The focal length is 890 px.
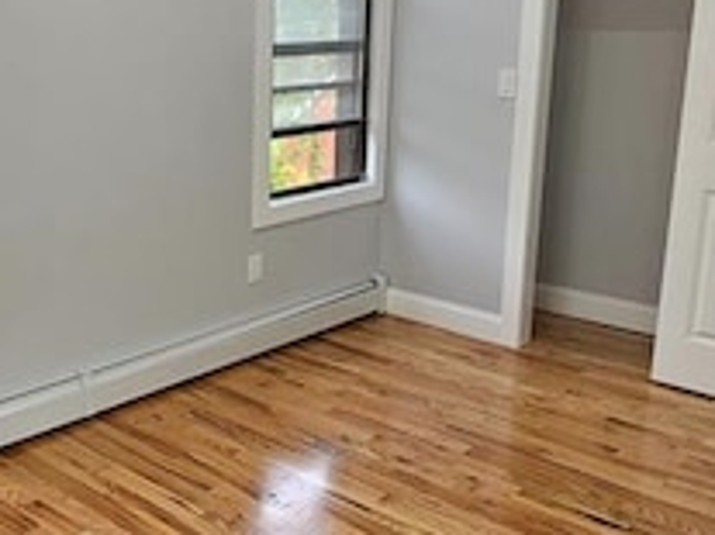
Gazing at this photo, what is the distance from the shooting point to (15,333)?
9.75 ft

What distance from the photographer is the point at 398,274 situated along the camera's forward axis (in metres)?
4.57

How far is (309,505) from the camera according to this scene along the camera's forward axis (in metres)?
2.80

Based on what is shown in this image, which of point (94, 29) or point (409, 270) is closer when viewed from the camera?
point (94, 29)

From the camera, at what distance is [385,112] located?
4.35 meters

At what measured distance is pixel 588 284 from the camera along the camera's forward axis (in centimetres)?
472

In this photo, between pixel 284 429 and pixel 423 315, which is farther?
pixel 423 315

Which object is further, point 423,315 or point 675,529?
point 423,315

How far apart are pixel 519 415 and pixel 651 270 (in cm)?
134

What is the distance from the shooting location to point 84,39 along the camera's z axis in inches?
116

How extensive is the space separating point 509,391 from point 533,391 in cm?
10

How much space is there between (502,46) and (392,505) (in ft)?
6.90

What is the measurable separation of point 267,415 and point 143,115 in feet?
4.05

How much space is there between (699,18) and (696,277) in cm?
99

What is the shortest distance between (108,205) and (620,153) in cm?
252

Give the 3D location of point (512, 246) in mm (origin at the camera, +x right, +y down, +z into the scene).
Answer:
(644, -99, 4156)

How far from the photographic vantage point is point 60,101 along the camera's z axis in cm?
292

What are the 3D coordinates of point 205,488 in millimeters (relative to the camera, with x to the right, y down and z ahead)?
(-510, 712, 2855)

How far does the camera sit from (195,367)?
12.0 feet

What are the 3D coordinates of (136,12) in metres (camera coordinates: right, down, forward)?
(-0.82, -0.93, 3.12)

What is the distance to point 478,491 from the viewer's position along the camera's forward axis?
2981 mm
